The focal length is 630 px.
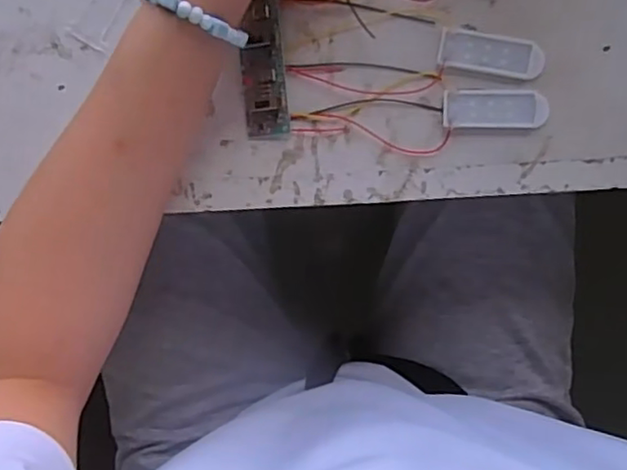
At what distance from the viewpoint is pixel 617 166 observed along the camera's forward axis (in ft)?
1.180

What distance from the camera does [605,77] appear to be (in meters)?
0.359

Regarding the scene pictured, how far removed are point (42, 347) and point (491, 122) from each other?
0.868 ft

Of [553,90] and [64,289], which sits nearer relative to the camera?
[64,289]

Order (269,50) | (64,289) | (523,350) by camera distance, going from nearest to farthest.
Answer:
1. (64,289)
2. (269,50)
3. (523,350)

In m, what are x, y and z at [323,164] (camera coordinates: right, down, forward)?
(0.006, -0.041, 0.365)

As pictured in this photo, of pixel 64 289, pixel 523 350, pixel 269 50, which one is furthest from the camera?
pixel 523 350

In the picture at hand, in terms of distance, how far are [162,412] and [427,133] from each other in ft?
1.039

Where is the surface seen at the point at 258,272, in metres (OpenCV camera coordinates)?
(-0.050, 0.034, 0.563)

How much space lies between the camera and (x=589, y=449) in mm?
329

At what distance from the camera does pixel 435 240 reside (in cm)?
52.3

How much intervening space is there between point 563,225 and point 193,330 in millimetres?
312

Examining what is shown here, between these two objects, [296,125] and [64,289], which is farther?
[296,125]

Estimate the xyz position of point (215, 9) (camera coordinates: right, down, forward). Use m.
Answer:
(-0.045, -0.104, 0.290)

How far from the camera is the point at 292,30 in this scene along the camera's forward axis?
1.193ft

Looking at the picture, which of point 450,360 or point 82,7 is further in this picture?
point 450,360

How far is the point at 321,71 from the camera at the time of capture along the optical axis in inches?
14.31

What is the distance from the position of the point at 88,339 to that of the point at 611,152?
30.3 cm

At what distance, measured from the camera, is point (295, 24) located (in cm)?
36.3

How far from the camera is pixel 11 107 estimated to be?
1.216 ft

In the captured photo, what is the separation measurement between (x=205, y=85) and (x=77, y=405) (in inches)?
7.21

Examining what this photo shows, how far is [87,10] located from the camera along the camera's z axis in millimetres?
365

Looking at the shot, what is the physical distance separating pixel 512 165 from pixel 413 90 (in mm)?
70
